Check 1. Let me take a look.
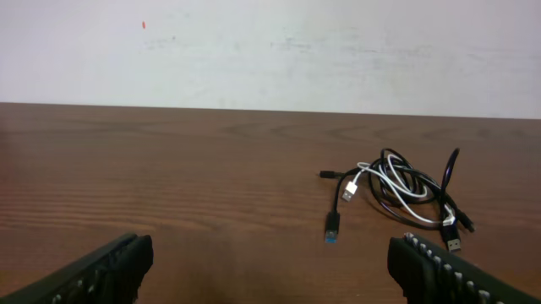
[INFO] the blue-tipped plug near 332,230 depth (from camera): 32.0 cm
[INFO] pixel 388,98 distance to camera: 61.5 cm
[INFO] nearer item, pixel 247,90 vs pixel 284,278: pixel 284,278
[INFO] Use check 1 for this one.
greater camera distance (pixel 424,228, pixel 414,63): pixel 414,63
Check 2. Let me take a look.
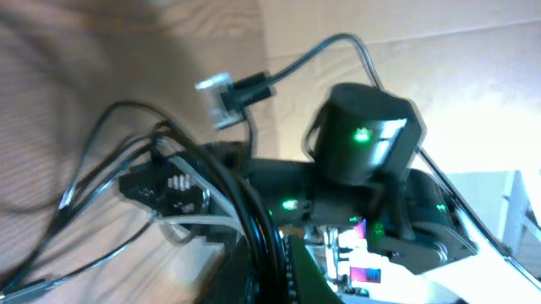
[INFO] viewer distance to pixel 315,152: 21.0 cm
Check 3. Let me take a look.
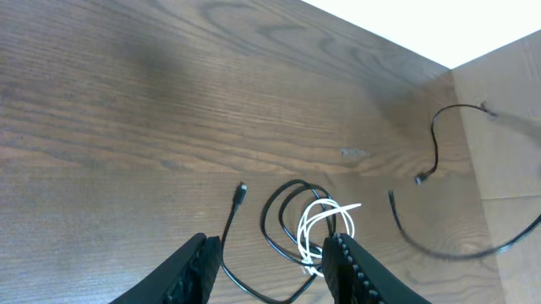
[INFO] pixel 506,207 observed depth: 71.7 cm
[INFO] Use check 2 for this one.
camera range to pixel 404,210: 20.7 cm
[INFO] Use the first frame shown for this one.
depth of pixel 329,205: 36.3 cm
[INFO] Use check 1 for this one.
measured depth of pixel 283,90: 59.1 cm
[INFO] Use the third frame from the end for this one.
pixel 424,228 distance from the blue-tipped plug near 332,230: 11.6 cm
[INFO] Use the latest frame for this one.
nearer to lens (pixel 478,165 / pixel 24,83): pixel 24,83
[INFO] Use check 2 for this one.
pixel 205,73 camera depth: 46.3 cm
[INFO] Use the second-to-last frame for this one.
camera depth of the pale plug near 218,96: 20.5 cm
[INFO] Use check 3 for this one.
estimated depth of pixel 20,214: 25.0 cm
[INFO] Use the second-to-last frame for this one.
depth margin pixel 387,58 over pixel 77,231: 51.5 cm
